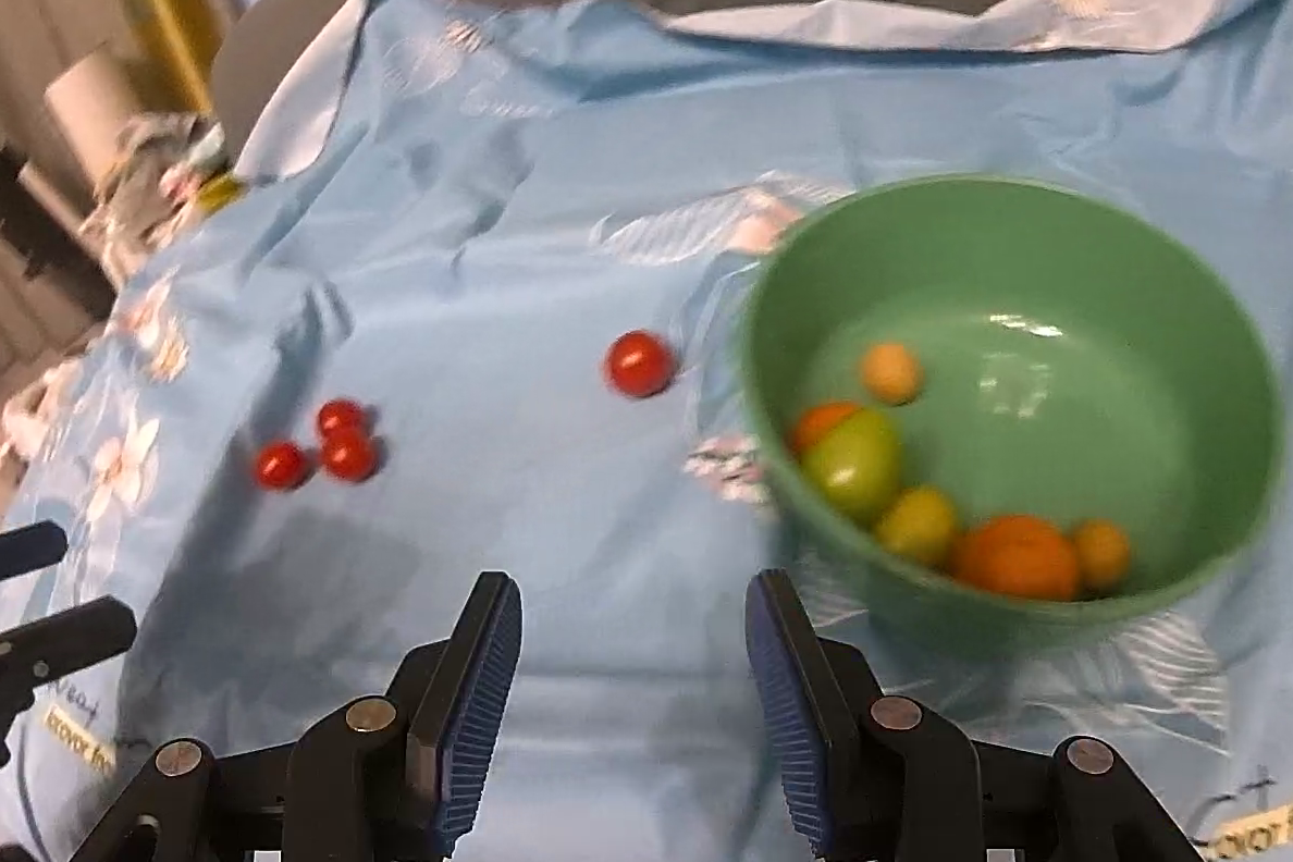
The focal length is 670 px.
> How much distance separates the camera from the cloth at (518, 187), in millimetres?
The camera is 472 millimetres from the cloth at (518, 187).
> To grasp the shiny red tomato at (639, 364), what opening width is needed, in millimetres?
The shiny red tomato at (639, 364): about 31 millimetres.
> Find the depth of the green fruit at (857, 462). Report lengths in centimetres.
20.6 centimetres, roughly.
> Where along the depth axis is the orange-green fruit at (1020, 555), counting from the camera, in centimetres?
Its depth is about 18.6 centimetres.
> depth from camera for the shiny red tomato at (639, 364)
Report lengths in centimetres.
Approximately 30.4 centimetres.
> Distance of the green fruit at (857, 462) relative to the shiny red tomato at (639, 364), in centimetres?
Close to 12.6 centimetres.
